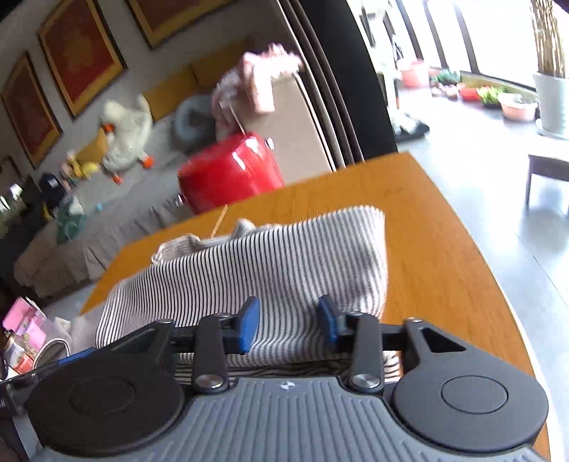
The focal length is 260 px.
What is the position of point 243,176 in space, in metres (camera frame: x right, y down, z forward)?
(-0.100, -0.146, 0.583)

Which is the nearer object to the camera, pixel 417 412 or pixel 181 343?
pixel 417 412

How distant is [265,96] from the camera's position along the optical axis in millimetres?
698

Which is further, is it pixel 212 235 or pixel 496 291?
pixel 212 235

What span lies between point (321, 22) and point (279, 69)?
1.384 ft

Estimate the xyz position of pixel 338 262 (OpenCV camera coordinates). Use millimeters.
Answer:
(27, 11, 138)

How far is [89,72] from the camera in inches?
50.04

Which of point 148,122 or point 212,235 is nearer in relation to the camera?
point 212,235

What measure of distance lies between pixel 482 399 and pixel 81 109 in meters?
2.461

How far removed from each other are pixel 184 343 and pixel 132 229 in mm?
1198

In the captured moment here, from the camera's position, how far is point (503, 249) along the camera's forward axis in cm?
69.5

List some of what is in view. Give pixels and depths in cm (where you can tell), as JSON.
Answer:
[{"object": "red stool", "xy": [231, 174], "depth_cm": 57.6}, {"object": "orange wooden desk", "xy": [445, 249], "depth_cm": 17.9}, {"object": "striped garment", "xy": [270, 256]}]

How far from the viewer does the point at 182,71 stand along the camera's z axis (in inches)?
53.19

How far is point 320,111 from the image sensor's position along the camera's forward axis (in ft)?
2.820

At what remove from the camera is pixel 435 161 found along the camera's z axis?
1.260m

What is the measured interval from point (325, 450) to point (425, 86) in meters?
3.553

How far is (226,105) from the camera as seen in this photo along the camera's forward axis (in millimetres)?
792

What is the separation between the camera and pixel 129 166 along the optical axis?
1466mm
